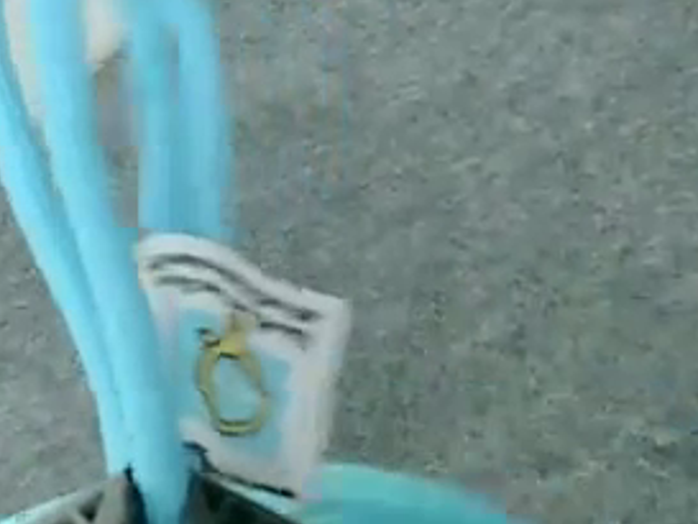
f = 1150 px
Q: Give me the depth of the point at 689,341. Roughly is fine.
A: About 40 cm.
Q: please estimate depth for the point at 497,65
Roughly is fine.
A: About 47 cm.
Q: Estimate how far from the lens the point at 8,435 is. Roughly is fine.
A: That's 42 cm.
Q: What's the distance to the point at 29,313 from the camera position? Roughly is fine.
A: Looks like 45 cm.
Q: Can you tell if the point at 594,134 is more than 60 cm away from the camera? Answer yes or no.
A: no
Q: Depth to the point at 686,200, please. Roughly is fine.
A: 43 cm or so.
